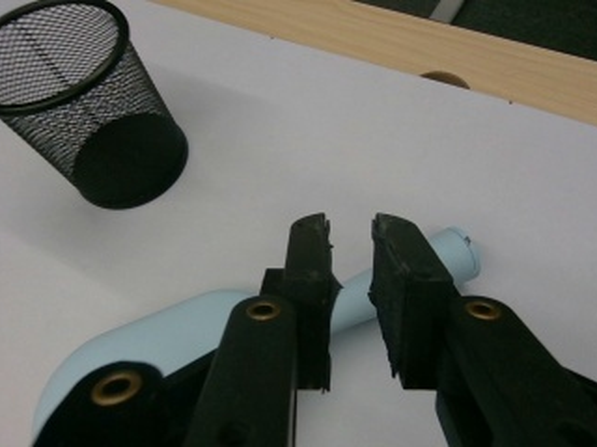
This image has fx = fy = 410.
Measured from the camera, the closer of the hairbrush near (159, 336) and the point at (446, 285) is the point at (446, 285).
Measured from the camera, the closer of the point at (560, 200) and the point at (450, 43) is the point at (560, 200).
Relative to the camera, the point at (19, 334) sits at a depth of 245 millimetres.
